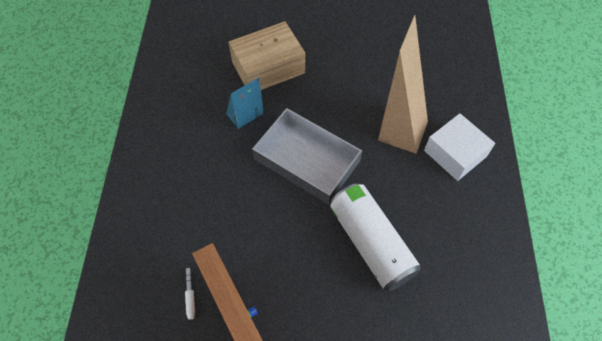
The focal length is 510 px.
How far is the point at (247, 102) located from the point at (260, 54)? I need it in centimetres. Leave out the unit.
9.0
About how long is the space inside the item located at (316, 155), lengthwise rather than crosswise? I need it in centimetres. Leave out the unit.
12.3
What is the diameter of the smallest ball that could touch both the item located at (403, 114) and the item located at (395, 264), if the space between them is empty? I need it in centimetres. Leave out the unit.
9.4
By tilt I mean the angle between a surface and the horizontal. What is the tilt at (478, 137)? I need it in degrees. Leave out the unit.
0
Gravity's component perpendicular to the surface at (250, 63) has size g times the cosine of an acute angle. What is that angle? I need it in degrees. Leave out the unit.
0
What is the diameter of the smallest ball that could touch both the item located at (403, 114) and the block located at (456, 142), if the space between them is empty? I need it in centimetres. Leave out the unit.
0.9
